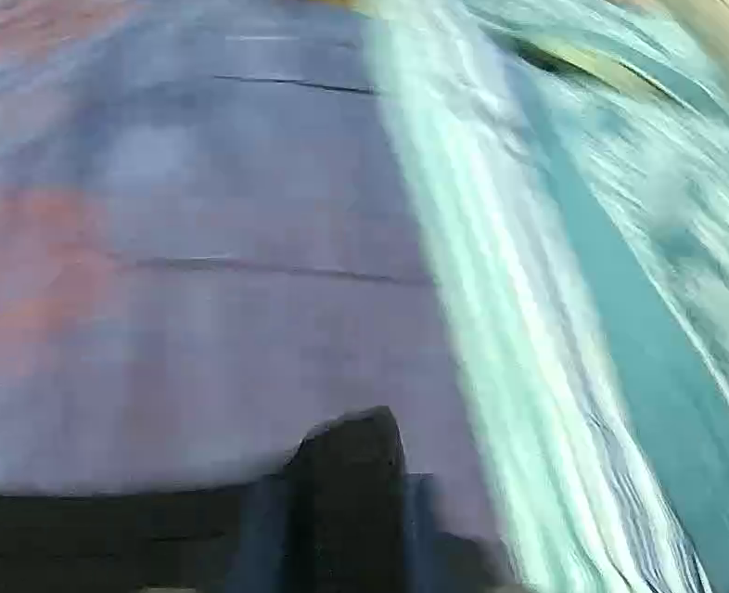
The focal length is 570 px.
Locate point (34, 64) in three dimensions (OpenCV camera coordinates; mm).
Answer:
(-199, -148, 289)

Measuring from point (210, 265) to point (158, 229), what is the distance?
31 mm

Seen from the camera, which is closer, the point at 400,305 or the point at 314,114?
the point at 400,305

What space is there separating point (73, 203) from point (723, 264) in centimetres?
31.7

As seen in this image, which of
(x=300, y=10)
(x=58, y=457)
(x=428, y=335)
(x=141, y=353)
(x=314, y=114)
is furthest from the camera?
(x=300, y=10)

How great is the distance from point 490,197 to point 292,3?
0.248m

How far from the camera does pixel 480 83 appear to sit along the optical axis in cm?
41.9

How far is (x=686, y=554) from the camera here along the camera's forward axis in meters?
0.203

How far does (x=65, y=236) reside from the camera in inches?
8.75

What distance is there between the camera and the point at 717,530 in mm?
193

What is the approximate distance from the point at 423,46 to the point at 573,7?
0.676 ft

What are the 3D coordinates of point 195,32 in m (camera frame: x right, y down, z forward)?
(-0.114, -0.185, 0.355)

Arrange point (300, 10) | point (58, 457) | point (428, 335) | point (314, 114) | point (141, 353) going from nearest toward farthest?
1. point (58, 457)
2. point (141, 353)
3. point (428, 335)
4. point (314, 114)
5. point (300, 10)

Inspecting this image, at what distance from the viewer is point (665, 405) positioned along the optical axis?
0.239 metres

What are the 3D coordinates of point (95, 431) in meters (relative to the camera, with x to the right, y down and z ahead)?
(-0.093, 0.045, 0.177)

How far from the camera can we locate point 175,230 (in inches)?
9.62

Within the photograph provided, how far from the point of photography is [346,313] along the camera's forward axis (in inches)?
9.73

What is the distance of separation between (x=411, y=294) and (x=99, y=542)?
172 millimetres

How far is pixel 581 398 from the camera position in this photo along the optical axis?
0.256 metres

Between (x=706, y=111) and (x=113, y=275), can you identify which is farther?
(x=706, y=111)

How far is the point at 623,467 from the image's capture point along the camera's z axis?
0.774ft

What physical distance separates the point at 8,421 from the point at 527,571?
0.649 ft

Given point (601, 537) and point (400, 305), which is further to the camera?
point (400, 305)
